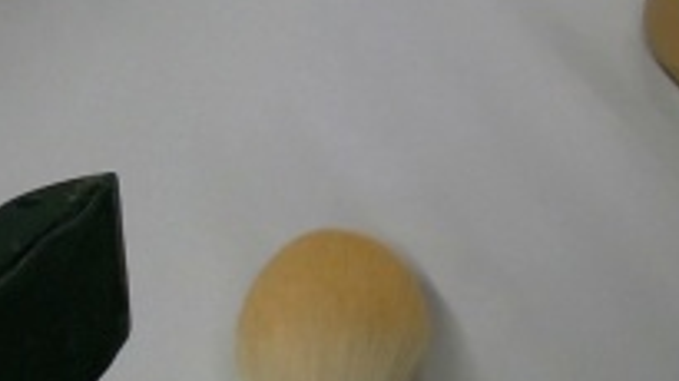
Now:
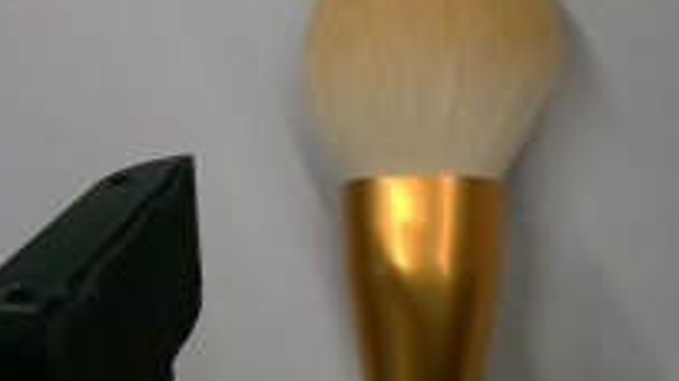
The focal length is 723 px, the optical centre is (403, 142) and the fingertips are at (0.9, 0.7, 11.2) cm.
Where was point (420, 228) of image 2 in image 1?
out of view
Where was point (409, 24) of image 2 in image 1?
[312, 311]
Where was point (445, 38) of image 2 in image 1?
[338, 320]
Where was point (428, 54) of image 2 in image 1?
[326, 332]
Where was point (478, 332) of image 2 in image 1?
out of view
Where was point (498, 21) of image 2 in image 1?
[377, 307]
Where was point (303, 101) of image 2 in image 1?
[235, 374]
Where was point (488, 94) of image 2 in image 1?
[371, 361]
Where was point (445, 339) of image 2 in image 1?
out of view
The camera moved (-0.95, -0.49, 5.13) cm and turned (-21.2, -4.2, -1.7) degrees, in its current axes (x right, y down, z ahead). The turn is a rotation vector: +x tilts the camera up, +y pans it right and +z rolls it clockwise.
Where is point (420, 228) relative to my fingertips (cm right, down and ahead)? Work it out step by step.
Match in image 1: out of view, so can't triangulate
Depth by eye ≈ 12.0 cm
Right of the camera = (x − centre x) × depth ÷ focal length = (420 − 403) × 12.0 ÷ 723 = 0.3 cm
Down from the camera = (y − centre y) × depth ÷ focal length = (228 − 142) × 12.0 ÷ 723 = 1.4 cm
From the fingertips = (right, down, depth) − fingertips = (0.3, 1.4, 12.0) − (0.9, 0.7, 11.2) = (-0.6, 0.7, 0.8) cm
If I closed now, would that point be between the fingertips? yes
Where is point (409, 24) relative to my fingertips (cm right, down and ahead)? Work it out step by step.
Match in image 1: (312, 311)
Lens distortion: small
Corrected for the turn = (312, 311) rotated by (21.2, 4.2, 1.7) degrees = (366, 38)
Disparity in x = 366 − 409 = -43 px
Pixels from centre = 366 − 403 = -37 px
Depth = (focal length × move right − pixels from centre × move ahead) ÷ disparity = (723 × (-0.95) − (-37) × 5.13) ÷ (-43) = (-686.85 − (-189.81)) ÷ (-43) = -497.04 ÷ (-43) = 11.6 cm
Right of the camera = (x − centre x) × depth ÷ focal length = (409 − 403) × 11.6 ÷ 723 = 0.1 cm
Down from the camera = (y − centre y) × depth ÷ focal length = (24 − 142) × 11.6 ÷ 723 = -1.9 cm
From the fingertips = (right, down, depth) − fingertips = (0.1, -1.9, 11.6) − (0.9, 0.7, 11.2) = (-0.8, -2.6, 0.4) cm
If I closed now, would that point be between the fingertips? no
